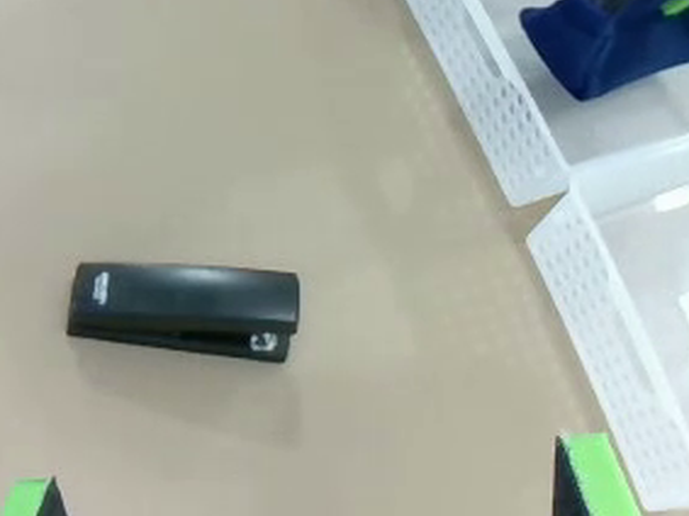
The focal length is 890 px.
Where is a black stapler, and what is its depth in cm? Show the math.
Location: (193, 310)
Endpoints: (71, 294), (298, 319)
Span in the image = sqrt((298 - 71)^2 + (319 - 294)^2) = 228 px
True span: about 11.3 cm
Distance = focal length * true span / span in the image = 890 * 11.3 / 228 = 44.1 cm
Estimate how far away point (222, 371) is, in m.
0.471
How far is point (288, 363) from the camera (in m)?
0.481
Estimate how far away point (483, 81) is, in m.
0.544
